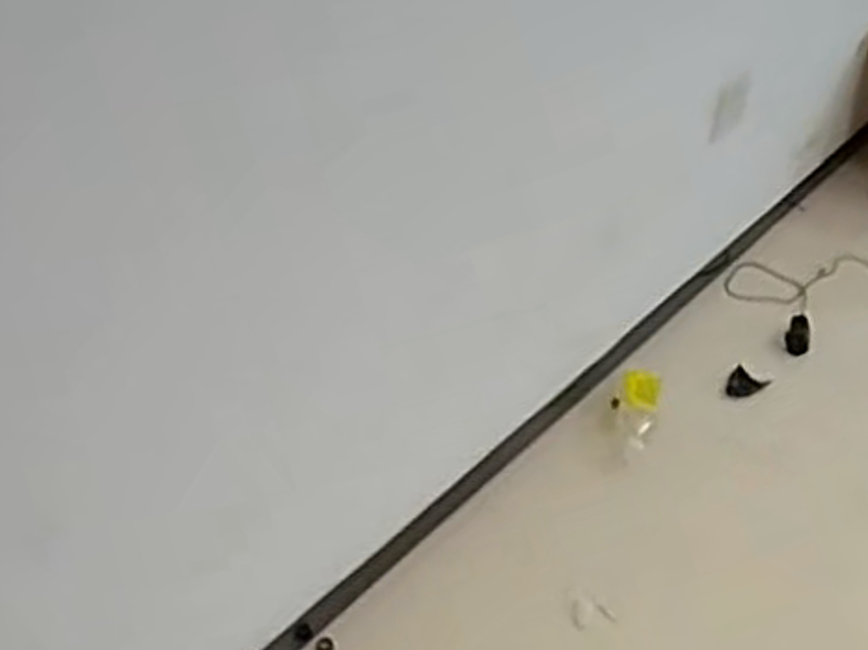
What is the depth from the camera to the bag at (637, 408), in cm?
170.0
